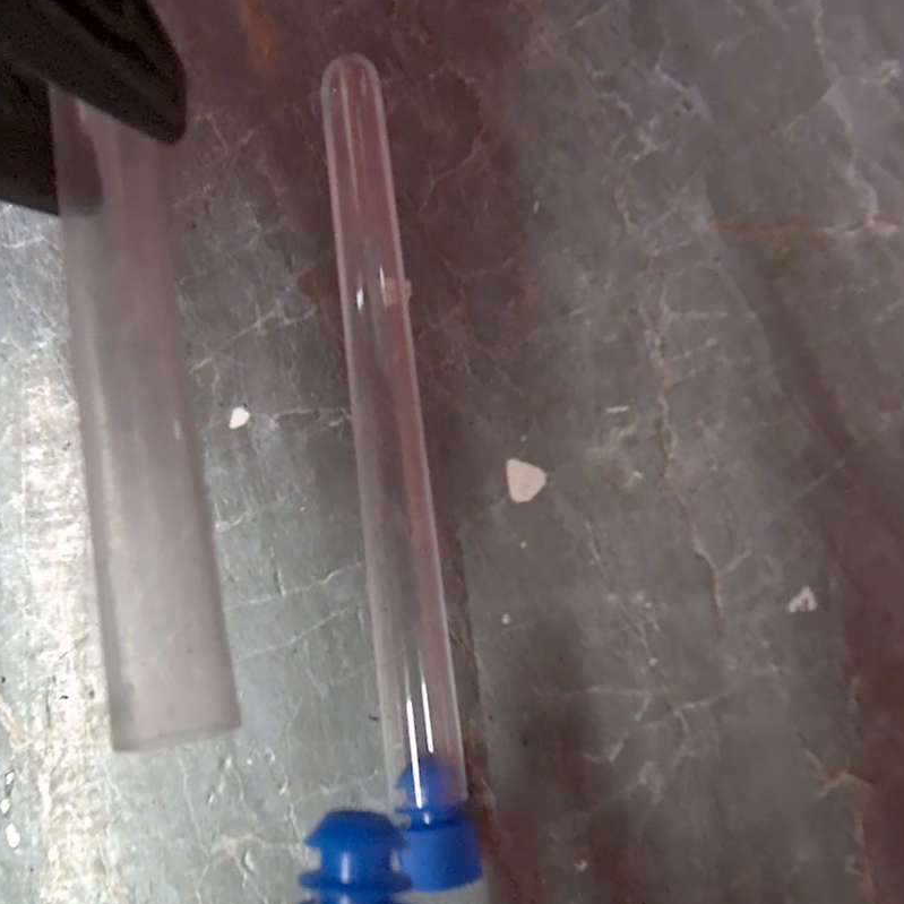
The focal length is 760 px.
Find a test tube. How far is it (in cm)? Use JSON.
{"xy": [420, 721], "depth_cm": 15.7}
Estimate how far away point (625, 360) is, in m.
0.164
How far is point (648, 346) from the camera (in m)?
0.164
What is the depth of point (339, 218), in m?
0.174
